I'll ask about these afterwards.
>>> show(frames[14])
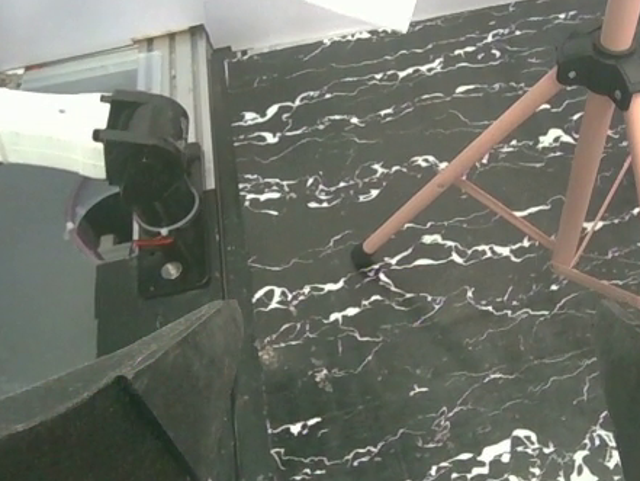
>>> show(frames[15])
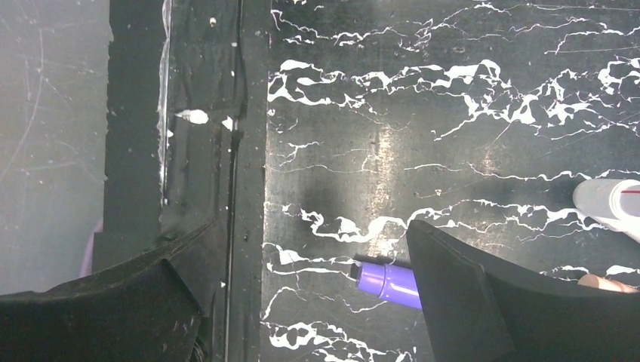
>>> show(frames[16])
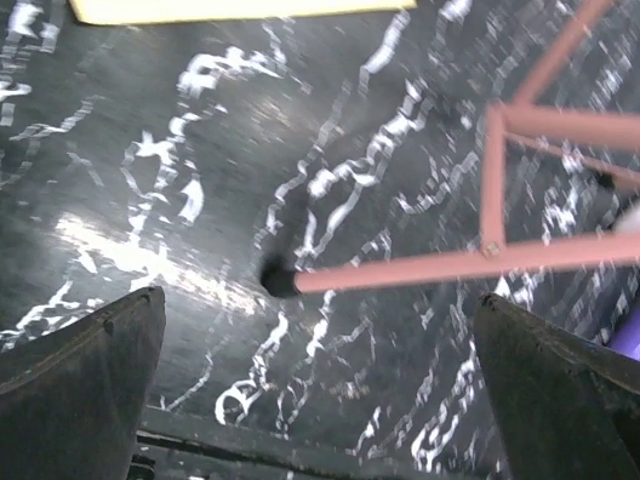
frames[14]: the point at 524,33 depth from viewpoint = 78.8 centimeters
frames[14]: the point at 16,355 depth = 64.0 centimeters
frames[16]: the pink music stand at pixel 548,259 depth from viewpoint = 25.1 centimeters
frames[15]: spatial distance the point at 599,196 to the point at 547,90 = 10.6 centimeters
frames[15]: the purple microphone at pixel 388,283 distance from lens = 27.9 centimeters
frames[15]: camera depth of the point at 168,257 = 9.5 centimeters
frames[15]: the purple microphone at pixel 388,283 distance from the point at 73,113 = 32.7 centimeters
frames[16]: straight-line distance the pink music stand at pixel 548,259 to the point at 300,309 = 18.5 centimeters
